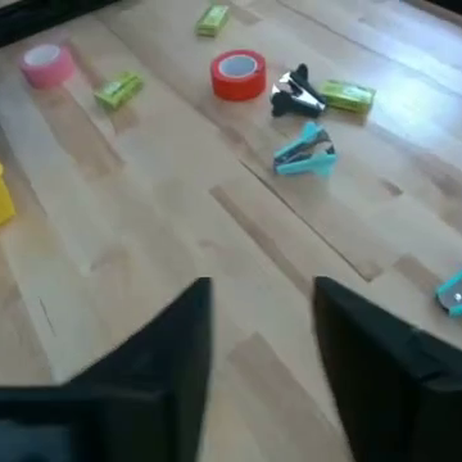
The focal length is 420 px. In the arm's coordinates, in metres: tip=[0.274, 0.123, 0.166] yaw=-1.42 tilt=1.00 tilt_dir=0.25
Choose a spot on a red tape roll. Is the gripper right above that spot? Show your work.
Red tape roll: at (239, 66)
Going straight down, the gripper lands at: (296, 435)
Error right in the image ≈ -0.032 m
Error up in the image ≈ 0.370 m
Image right, in the arm's axes = (cos(yaw), sin(yaw)) = (cos(-1.42), sin(-1.42)) = (0.150, -0.989)
Image up, in the arm's axes = (-sin(yaw), cos(yaw)) = (0.989, 0.150)
Move = error right × image right + error up × image up = -0.032 × (0.150, -0.989) + 0.370 × (0.989, 0.150) = (0.361, 0.087) m
Target = tip + move = (0.274, 0.123) + (0.361, 0.087) = (0.635, 0.210) m
Length of the move = √(0.361² + 0.087²) = 0.371 m
Lined up (within 0.02 m)? 0.371 ≥ 0.02, so no
